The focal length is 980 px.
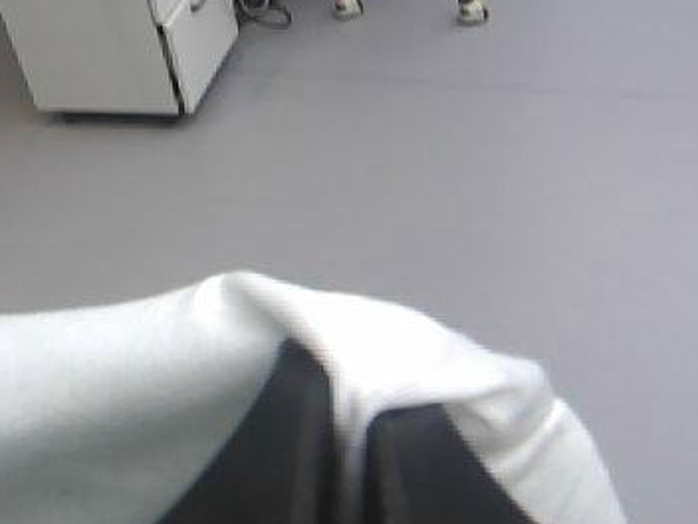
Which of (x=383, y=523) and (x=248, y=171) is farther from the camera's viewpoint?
(x=248, y=171)

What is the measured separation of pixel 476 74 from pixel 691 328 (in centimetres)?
83.2

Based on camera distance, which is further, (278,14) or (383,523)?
(278,14)

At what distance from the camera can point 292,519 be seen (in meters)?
0.082

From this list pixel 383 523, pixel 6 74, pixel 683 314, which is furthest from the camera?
pixel 6 74

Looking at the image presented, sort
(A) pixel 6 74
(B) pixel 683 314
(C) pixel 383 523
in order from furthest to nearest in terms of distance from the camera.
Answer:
1. (A) pixel 6 74
2. (B) pixel 683 314
3. (C) pixel 383 523

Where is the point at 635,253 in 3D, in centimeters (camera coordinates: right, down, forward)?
(49.8, -1.7, 172.8)

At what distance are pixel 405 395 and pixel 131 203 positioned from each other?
6.421ft

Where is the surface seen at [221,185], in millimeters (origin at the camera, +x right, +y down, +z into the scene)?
(-264, -157, 2009)

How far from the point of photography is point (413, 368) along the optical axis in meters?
0.109

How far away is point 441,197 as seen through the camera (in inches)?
74.77

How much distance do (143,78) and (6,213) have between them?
1.326ft

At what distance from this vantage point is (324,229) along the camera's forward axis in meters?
1.870

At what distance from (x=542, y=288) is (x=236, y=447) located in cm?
163.5

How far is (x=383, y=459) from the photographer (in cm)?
9.2

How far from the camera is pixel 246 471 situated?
0.089 metres

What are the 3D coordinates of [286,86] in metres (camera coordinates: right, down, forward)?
(-0.146, -0.408, 2.249)

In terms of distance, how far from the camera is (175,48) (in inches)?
81.33

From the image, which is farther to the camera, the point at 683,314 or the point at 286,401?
the point at 683,314

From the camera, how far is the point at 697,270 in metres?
1.681

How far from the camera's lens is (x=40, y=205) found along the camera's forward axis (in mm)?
2035

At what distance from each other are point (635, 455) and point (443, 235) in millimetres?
548
